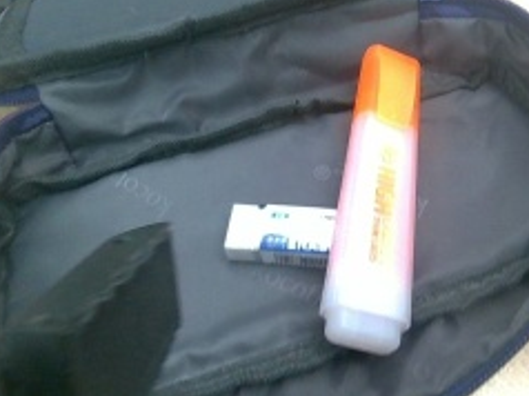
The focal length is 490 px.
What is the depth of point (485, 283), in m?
0.150
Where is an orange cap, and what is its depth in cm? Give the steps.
Position in the image: (390, 78)
Edges: (361, 81), (418, 91)
Span in pixels = √((418 − 361)² + (91 − 81)²) = 58 px
Actual span ≈ 2.2 cm
Depth = focal length × actual span ÷ span in pixels = 490 × 2.2 ÷ 58 = 18.6 cm
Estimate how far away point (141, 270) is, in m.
0.077
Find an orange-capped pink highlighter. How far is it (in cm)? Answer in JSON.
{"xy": [365, 290], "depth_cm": 13.3}
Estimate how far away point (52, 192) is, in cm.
17.7
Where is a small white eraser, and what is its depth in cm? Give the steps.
Position in the image: (278, 234)
Edges: (277, 264), (281, 204)
Span in pixels = √((281 − 277)² + (264 − 204)²) = 60 px
Actual span ≈ 2.0 cm
Depth = focal length × actual span ÷ span in pixels = 490 × 2.0 ÷ 60 = 16.3 cm
